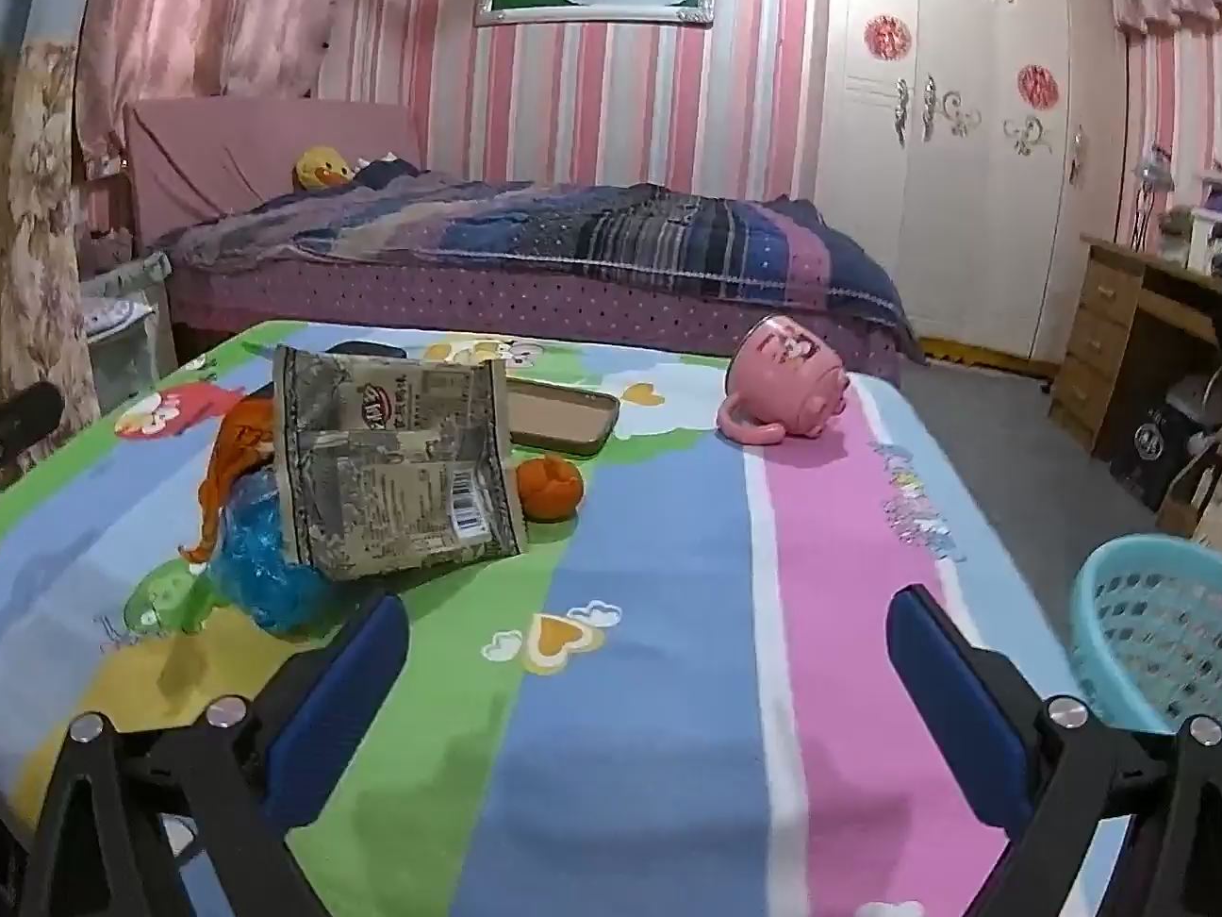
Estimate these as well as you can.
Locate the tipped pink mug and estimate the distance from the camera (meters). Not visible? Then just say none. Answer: <787, 389>, 0.399m
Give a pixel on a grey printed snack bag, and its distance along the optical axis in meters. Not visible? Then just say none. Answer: <397, 460>, 0.239m
